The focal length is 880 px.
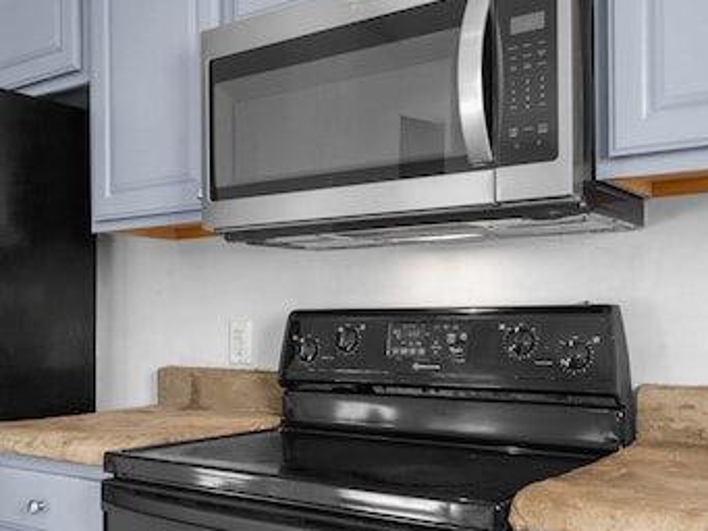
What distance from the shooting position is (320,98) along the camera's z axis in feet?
5.52

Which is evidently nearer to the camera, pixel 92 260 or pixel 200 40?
pixel 200 40

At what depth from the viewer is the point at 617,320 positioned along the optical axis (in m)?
1.67

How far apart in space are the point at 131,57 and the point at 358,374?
35.4 inches

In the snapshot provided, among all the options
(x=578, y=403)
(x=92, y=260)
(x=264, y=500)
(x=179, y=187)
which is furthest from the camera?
(x=92, y=260)

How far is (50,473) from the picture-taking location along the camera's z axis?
1.75 metres

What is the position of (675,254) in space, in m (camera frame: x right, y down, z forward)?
(0.58, -0.02, 1.72)

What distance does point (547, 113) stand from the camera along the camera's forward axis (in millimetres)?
1445

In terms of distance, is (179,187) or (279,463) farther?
(179,187)

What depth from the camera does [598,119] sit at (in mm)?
1492

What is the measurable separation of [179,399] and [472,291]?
84 centimetres

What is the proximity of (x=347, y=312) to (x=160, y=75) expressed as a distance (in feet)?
2.23

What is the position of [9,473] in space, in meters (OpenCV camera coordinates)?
(-0.75, 0.46, 1.83)

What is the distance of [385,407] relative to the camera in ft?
6.04

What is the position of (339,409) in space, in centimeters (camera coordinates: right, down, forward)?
(-3, 31, 190)

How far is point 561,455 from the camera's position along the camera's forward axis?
5.40 feet

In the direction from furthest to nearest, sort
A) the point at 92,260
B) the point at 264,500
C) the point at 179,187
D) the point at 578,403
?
the point at 92,260
the point at 179,187
the point at 578,403
the point at 264,500

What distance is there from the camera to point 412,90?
1.59 m

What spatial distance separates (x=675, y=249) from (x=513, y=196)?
0.43 m

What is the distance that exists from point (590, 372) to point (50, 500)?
1090 mm

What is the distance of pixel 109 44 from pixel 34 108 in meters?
0.26

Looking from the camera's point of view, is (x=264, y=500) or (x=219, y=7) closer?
(x=264, y=500)

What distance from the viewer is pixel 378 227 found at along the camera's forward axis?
1692mm
